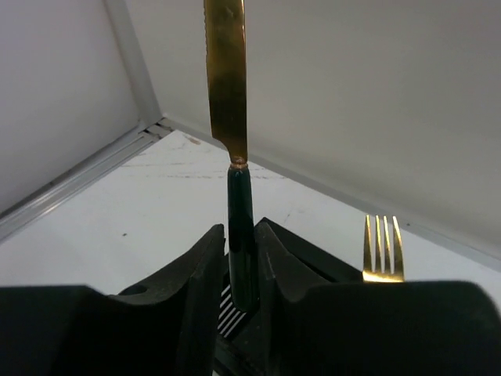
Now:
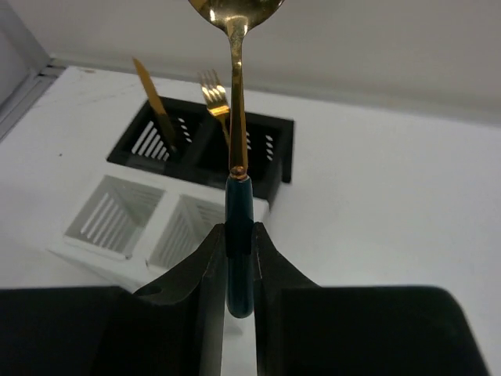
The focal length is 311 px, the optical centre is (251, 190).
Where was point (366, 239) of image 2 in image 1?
out of view
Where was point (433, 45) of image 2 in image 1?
out of view
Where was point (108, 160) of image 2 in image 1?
hidden
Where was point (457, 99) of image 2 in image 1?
out of view
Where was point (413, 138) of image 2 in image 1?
out of view
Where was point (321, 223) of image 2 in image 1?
out of view
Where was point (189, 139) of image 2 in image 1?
hidden
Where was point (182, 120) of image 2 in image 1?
hidden
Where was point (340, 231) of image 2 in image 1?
out of view
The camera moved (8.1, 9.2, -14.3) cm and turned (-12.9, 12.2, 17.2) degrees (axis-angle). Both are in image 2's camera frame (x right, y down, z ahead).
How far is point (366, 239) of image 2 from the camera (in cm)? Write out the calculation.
Match in image 1: out of view, so can't triangulate
Depth ≈ 40.1 cm
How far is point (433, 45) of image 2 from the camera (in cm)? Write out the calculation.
Match in image 1: out of view, so can't triangulate
Depth ≈ 43.7 cm
